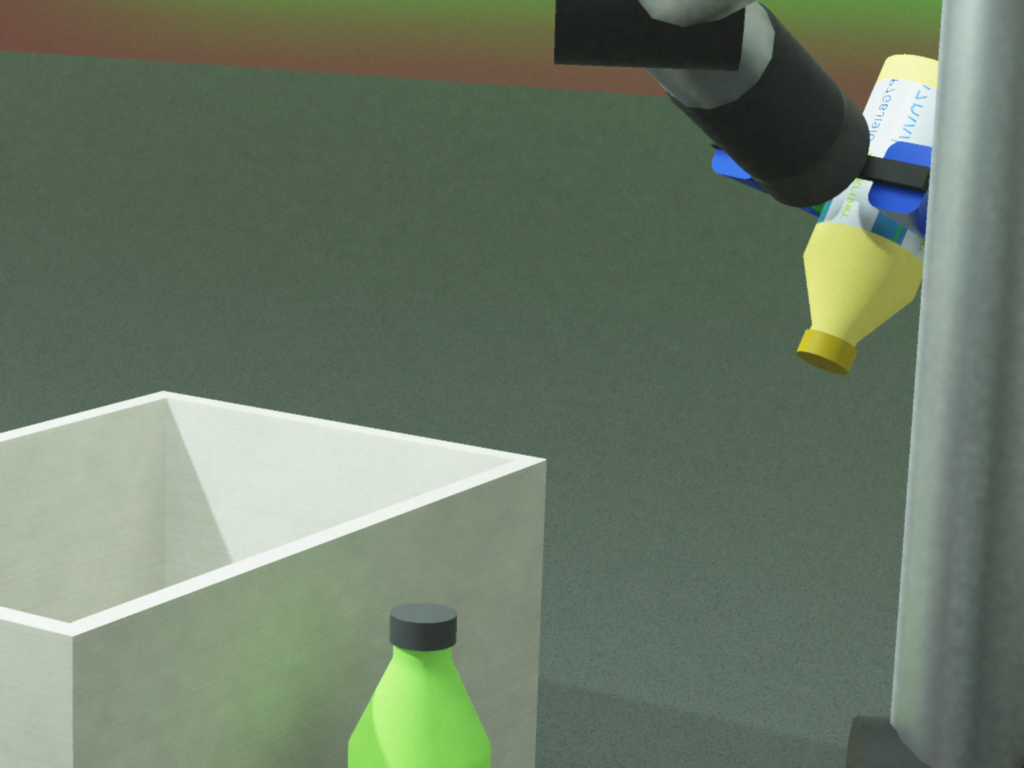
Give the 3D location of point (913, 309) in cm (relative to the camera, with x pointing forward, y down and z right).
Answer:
(306.2, -9.1, 49.1)

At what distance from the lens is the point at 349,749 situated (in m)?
1.12

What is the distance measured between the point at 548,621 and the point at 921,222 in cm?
57.5

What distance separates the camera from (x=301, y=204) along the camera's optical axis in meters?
3.75

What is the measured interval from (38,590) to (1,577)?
3.3cm

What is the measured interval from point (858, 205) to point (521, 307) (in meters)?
1.66

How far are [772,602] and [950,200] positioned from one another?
0.93 metres

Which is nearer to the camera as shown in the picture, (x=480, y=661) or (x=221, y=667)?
(x=221, y=667)

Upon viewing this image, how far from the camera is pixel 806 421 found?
243.6 centimetres

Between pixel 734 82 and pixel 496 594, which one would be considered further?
pixel 496 594

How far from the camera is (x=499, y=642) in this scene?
1.32 meters

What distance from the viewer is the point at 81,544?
139.9 cm

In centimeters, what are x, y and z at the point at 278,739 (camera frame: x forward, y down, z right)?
(115.0, 16.4, -10.7)

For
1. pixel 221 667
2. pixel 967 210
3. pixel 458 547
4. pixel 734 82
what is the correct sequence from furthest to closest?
pixel 458 547 → pixel 734 82 → pixel 221 667 → pixel 967 210

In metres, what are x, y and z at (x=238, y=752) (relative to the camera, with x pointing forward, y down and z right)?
(1.124, 0.166, -0.123)

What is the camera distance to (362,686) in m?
1.21

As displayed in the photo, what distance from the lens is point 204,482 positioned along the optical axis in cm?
144.1

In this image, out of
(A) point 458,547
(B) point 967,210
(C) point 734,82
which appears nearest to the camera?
(B) point 967,210

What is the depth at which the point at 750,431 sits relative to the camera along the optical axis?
238.6cm

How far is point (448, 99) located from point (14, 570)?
4.07 meters

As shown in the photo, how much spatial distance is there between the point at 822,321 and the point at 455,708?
1.145 ft

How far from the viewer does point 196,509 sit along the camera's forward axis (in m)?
1.45
